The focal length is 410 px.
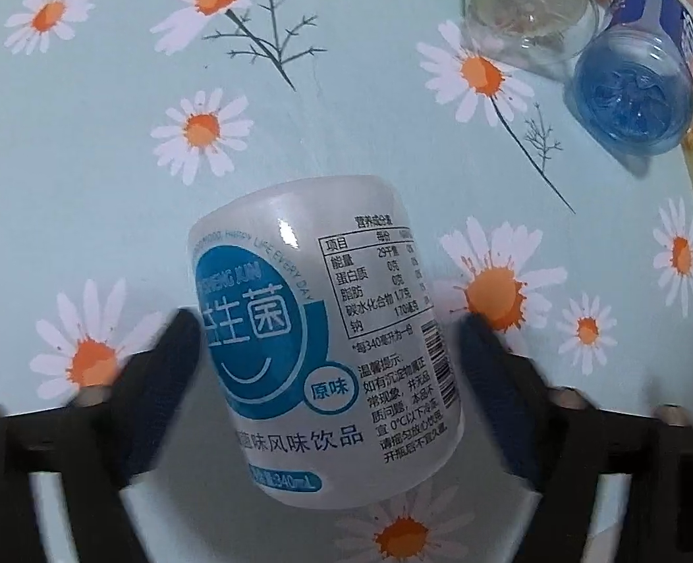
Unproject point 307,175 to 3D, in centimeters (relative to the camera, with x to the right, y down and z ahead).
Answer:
(-1.4, -4.0, 14.9)

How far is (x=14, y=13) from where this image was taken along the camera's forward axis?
0.437ft

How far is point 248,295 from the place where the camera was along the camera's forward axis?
0.270ft

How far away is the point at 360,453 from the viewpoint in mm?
82

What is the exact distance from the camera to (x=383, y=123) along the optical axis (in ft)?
0.51

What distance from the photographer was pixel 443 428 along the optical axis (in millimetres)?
90

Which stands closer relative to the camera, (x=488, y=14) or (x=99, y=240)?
(x=99, y=240)

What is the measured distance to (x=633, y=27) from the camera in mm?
123

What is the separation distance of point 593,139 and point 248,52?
17.6cm

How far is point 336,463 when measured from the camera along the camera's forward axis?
0.08 meters

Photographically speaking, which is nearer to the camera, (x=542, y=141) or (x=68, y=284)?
(x=68, y=284)

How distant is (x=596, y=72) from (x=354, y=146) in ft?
0.40

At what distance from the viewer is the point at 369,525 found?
13.6cm

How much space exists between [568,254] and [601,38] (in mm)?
102

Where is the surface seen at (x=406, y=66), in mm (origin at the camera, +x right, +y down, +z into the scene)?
(28, -94, 161)

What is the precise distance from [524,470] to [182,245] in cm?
12.8

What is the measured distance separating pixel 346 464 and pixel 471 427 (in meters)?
0.08

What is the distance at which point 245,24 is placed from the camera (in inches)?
5.99

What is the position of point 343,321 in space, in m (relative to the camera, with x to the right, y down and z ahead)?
(-0.001, 0.008, 0.081)

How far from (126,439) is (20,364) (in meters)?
0.10
